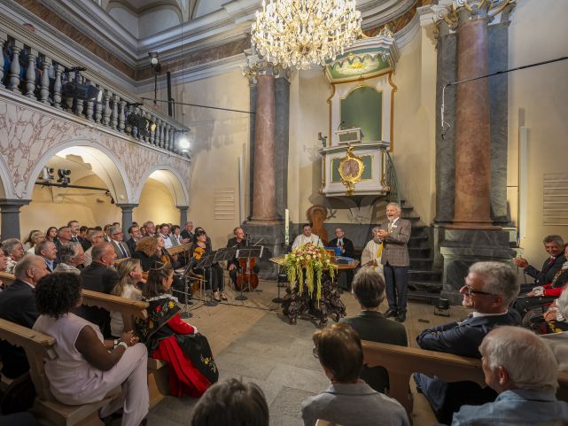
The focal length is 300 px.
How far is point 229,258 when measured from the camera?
17.3ft

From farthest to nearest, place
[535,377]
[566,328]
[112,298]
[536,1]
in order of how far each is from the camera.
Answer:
[536,1] > [566,328] > [112,298] > [535,377]

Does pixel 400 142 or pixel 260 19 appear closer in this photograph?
pixel 260 19

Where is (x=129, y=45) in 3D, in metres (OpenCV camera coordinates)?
(-5.29, -5.71, 9.78)

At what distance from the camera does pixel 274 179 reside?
311 inches

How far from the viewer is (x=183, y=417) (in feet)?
7.36

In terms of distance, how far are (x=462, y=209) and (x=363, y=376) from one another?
15.6 ft

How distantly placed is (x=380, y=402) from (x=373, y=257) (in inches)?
164

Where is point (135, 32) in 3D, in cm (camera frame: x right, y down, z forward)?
(-549, -662, 1053)

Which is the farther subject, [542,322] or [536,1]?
[536,1]

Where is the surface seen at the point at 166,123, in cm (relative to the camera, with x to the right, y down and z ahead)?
(-322, -242, 786)

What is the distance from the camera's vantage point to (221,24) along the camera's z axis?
873 centimetres

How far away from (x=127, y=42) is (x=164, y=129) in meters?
4.47

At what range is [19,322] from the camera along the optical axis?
76.8 inches

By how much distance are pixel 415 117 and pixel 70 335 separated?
25.8 ft

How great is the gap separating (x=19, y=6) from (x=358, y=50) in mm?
7993

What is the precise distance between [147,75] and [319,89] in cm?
612

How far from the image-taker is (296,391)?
2.67 meters

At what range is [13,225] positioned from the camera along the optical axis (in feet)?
13.1

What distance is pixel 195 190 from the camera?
917 cm

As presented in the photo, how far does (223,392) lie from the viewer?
809 mm

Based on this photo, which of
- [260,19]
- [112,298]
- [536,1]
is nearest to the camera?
[112,298]

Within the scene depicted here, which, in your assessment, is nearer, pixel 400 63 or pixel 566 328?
pixel 566 328
